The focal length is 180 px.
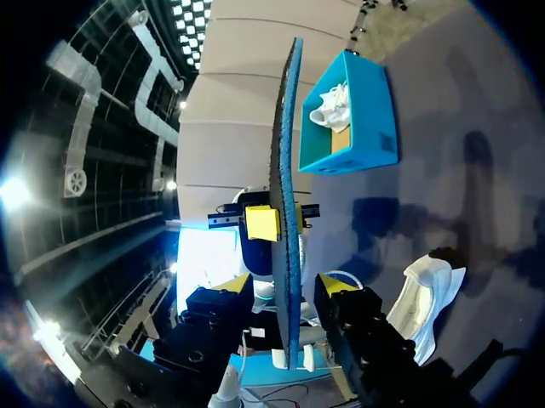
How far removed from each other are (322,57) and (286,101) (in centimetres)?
242.8

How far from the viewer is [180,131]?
150.2 cm

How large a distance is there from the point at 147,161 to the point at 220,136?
4220 millimetres

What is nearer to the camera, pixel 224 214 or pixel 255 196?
pixel 224 214

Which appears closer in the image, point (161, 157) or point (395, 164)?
point (395, 164)

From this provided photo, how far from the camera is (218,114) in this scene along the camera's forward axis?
5.025 feet

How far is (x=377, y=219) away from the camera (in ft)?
1.404

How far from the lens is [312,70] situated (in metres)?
1.728

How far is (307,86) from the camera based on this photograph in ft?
6.045

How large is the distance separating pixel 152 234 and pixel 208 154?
15.376 ft

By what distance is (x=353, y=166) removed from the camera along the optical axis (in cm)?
46.9

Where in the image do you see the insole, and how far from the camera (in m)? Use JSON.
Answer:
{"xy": [289, 195], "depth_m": 0.088}

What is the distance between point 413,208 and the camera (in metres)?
0.311

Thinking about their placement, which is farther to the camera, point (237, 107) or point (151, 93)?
point (151, 93)

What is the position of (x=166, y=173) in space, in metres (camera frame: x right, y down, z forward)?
(-3.930, -1.170, 4.943)

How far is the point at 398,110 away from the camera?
1.070 feet

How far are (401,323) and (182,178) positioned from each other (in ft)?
6.684

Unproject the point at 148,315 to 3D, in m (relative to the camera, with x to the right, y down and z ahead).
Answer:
(-4.241, 3.332, 3.601)
